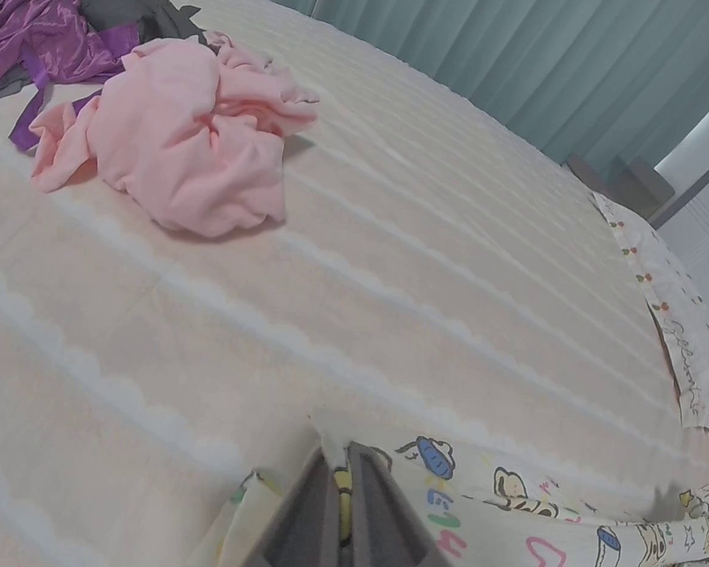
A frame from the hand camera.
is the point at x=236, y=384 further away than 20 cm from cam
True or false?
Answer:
false
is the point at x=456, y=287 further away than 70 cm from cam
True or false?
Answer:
false
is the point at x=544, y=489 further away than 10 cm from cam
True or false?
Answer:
true
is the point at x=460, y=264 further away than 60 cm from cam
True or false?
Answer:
false
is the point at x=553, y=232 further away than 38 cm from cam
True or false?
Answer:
true
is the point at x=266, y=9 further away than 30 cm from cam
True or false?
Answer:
true
